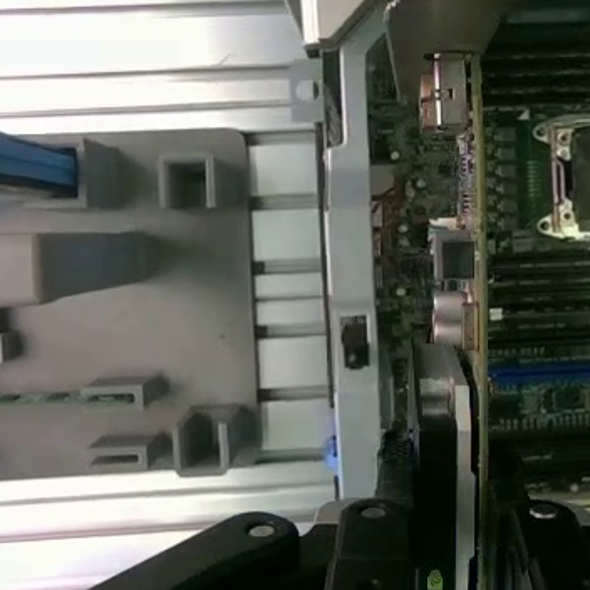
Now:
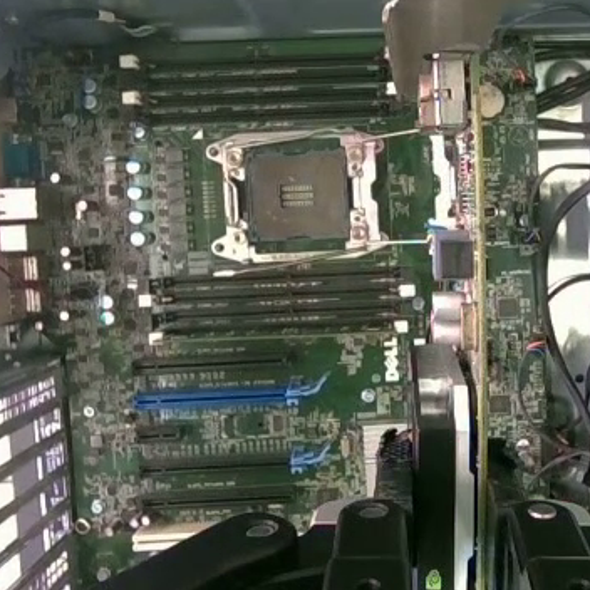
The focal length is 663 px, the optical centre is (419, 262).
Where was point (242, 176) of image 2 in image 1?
[568, 156]
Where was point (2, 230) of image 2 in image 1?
hidden
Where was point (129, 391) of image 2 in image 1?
hidden
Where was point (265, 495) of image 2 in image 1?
[581, 468]
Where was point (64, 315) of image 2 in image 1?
[400, 292]
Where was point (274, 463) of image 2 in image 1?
[588, 436]
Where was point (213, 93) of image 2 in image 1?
[540, 74]
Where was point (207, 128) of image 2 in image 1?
[533, 108]
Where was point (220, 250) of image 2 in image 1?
[545, 228]
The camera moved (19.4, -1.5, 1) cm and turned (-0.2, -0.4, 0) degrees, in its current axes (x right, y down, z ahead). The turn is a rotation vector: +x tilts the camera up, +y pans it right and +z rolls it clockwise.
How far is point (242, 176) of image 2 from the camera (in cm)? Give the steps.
In image 1: (568, 156)
Lens distortion: small
With the camera's turn undone = (568, 156) rotated by (0.2, 0.4, 0) degrees = (573, 153)
Disparity in x = 573 - 242 = 331 px
Pixels from centre = 573 - 419 = 154 px
Depth = (focal length * move right - pixels from centre * move ahead) / disparity = (663 * 19.4 - 154 * 1) / 331 = (12862.2 - 154) / 331 = 12708.2 / 331 = 38.4 cm
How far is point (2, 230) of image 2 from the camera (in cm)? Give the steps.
In image 1: hidden, so can't triangulate
Depth by eye ~ 35.4 cm
